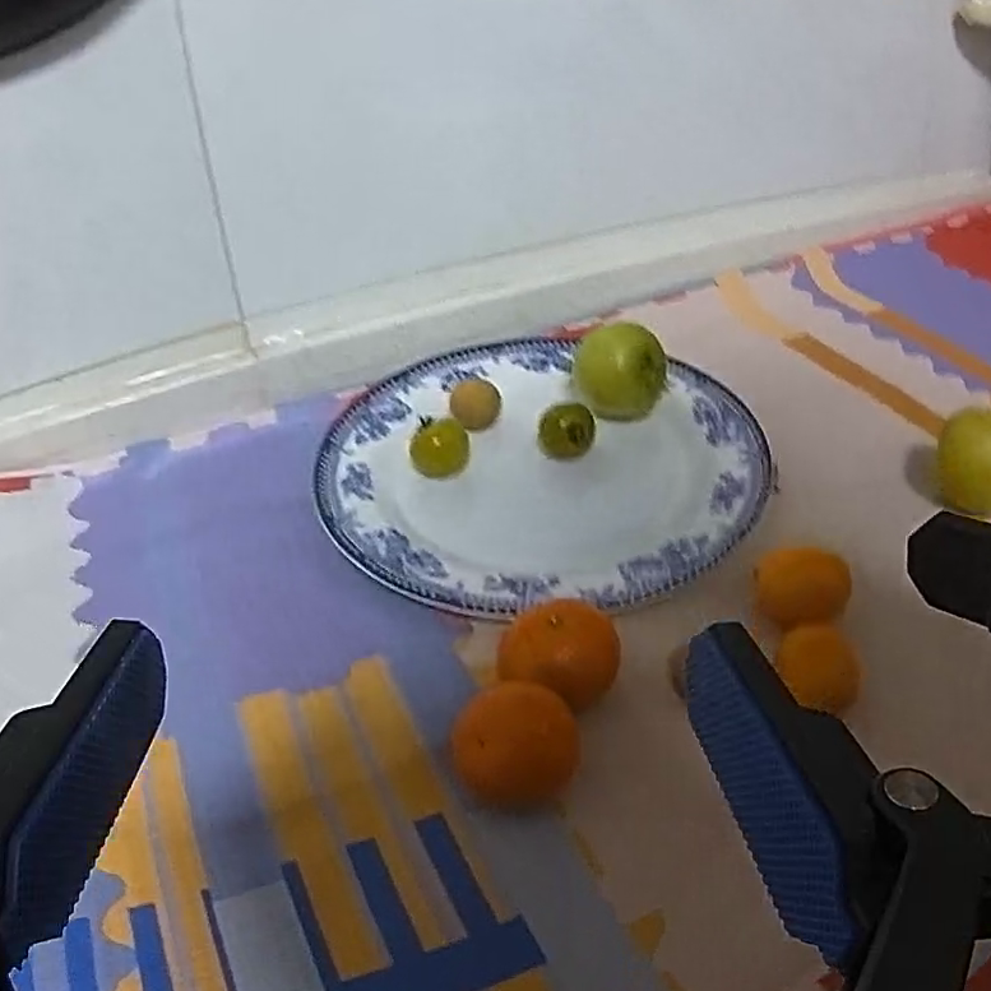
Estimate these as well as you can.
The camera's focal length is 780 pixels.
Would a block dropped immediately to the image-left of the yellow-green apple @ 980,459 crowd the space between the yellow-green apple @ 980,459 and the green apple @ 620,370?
Yes
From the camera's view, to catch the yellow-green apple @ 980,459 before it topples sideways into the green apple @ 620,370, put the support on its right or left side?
Left
